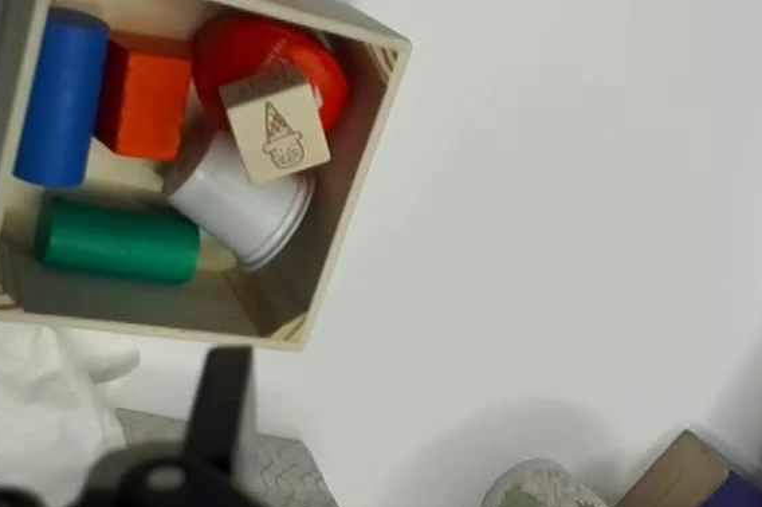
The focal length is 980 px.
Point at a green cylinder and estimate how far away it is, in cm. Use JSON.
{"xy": [94, 239], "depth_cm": 39.6}
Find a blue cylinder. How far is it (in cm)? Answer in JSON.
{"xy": [52, 149], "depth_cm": 35.3}
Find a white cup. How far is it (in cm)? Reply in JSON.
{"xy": [244, 212], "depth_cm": 39.1}
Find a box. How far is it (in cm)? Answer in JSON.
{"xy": [255, 313], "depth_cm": 41.4}
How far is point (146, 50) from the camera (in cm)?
37.5
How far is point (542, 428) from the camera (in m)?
0.592
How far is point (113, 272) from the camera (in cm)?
40.6
